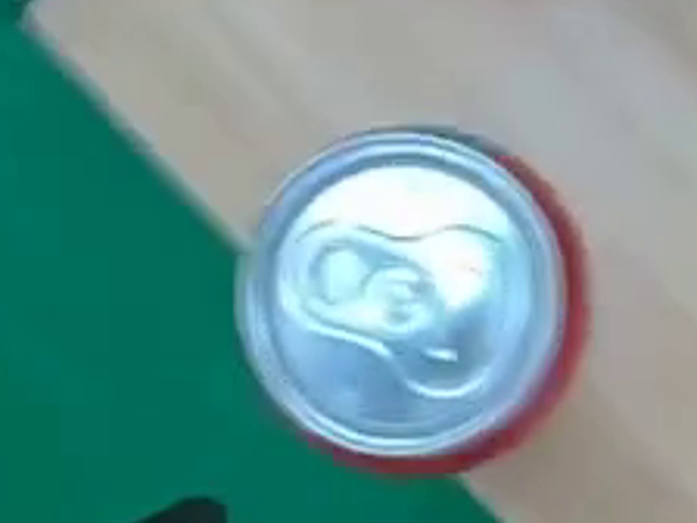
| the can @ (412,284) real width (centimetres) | 4.7 |
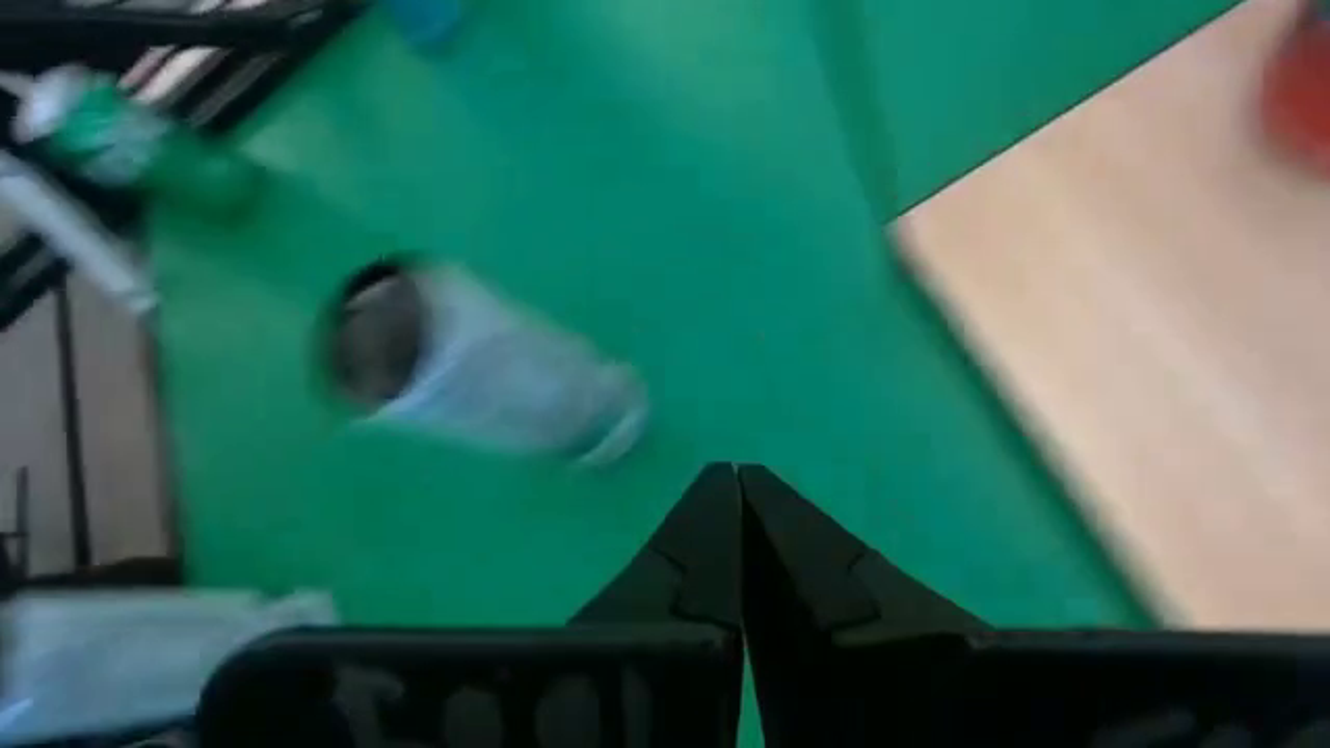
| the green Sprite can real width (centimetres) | 6.2 |
